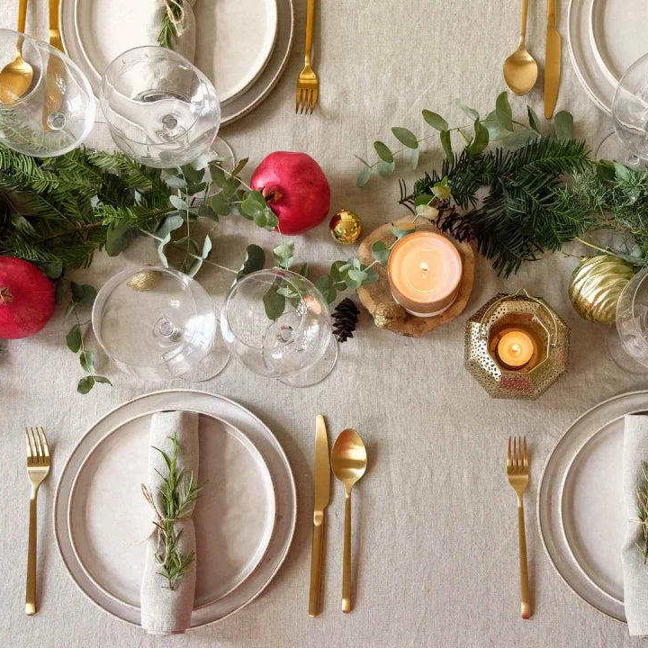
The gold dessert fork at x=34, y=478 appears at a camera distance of 99 centimeters.
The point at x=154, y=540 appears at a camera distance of 95 centimeters.
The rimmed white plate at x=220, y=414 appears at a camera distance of 98 centimeters.
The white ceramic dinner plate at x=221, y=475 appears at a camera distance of 98 centimeters.
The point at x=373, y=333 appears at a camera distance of 100 centimeters.
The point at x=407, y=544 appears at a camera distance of 98 centimeters.
